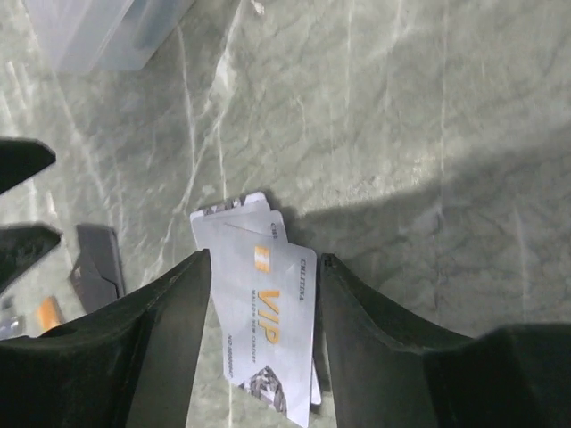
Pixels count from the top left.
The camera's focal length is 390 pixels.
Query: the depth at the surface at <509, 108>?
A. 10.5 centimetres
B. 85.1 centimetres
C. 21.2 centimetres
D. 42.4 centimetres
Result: A
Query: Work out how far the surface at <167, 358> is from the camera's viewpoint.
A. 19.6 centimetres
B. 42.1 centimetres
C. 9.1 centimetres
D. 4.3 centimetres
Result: C
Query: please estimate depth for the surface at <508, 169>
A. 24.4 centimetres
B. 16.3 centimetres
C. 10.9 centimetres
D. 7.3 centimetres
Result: C
